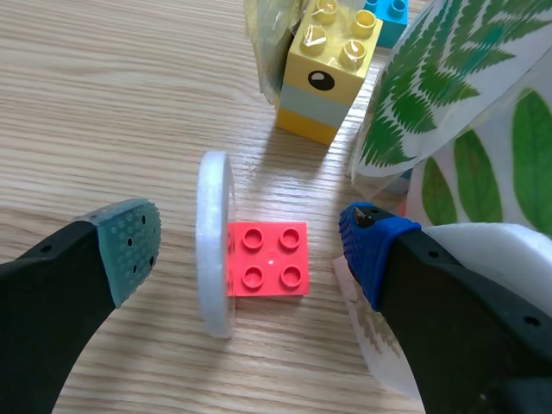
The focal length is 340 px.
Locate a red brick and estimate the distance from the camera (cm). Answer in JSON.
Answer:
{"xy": [268, 260], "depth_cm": 15.5}

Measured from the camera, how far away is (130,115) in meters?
0.181

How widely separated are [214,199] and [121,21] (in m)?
0.163

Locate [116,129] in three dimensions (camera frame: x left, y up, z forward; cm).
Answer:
(8.7, 4.0, 17.8)

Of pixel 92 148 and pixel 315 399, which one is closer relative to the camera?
pixel 315 399

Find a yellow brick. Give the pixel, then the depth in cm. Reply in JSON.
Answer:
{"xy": [332, 78], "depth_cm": 13.4}

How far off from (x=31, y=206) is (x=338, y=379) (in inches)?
6.65

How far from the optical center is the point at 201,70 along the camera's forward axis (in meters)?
0.194

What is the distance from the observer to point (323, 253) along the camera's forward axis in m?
0.172

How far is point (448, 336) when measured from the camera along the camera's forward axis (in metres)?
0.080

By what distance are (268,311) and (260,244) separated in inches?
1.33

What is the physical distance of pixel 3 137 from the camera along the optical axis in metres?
0.170

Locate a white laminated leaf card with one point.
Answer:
(431,95)

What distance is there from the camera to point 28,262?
0.078 meters

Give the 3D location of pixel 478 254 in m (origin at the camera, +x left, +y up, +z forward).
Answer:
(-0.050, -0.012, 0.085)

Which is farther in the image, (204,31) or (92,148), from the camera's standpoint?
(204,31)

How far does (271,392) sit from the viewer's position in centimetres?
15.1

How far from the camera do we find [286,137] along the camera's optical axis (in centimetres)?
18.8

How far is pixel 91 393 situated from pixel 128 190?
93mm
